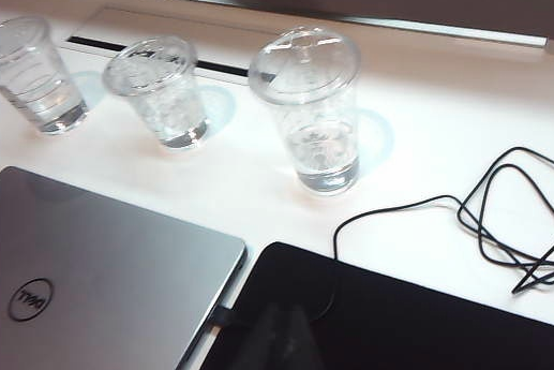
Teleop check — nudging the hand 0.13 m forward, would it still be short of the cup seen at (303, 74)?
yep
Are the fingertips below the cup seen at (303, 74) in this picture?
yep
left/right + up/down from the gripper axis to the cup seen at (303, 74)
0.022 m to the left and 0.084 m down
